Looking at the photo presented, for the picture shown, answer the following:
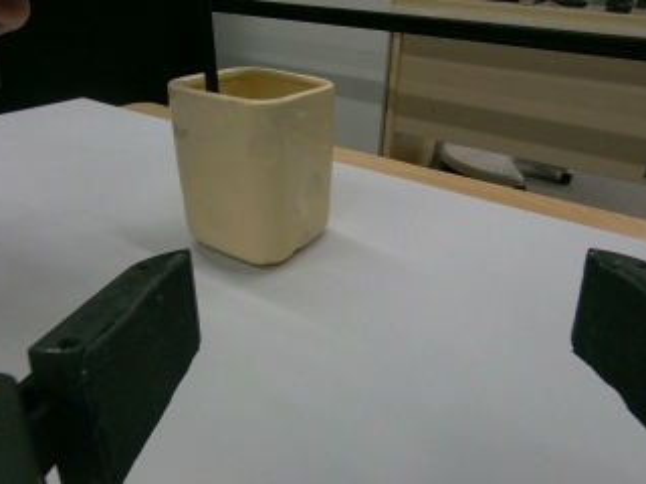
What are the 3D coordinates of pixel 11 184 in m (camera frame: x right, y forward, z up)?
(-0.270, 0.394, 0.050)

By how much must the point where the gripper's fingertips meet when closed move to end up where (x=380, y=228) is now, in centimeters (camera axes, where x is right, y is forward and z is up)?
(3.0, 23.1, 1.7)

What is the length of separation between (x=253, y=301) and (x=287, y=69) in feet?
5.005

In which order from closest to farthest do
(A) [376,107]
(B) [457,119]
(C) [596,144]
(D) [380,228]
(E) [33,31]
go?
1. (D) [380,228]
2. (E) [33,31]
3. (C) [596,144]
4. (B) [457,119]
5. (A) [376,107]

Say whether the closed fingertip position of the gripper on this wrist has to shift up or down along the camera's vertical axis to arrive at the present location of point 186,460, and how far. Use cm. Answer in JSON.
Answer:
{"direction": "down", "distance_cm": 8.1}

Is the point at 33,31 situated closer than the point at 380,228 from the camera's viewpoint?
No

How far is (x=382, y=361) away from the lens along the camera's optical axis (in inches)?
8.79

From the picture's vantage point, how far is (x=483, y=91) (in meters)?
1.325

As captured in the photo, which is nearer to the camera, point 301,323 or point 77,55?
point 301,323

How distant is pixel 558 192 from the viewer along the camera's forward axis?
1.897 meters

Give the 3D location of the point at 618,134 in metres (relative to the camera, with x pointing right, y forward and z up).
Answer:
(0.833, 1.180, 0.305)

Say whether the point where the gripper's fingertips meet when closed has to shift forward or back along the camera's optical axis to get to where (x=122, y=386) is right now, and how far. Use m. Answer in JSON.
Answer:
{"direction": "back", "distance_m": 0.044}

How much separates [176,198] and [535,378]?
0.301m

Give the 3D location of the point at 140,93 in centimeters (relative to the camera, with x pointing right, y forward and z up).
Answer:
(-55.6, 136.8, 45.4)

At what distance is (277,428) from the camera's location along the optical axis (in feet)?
0.622

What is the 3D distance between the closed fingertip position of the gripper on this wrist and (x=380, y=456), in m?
0.106

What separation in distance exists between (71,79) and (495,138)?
4.027 feet

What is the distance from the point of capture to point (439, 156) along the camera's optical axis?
6.729 ft

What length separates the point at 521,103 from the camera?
4.200 feet

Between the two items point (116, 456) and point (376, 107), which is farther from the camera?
point (376, 107)

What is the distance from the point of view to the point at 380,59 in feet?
4.687

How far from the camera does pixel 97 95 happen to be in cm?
125.1

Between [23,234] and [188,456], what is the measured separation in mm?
233

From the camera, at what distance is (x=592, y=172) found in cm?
126.6

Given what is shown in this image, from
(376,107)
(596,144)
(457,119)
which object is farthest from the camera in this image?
(376,107)

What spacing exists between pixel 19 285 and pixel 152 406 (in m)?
0.249

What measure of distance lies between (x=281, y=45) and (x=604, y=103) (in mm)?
1075
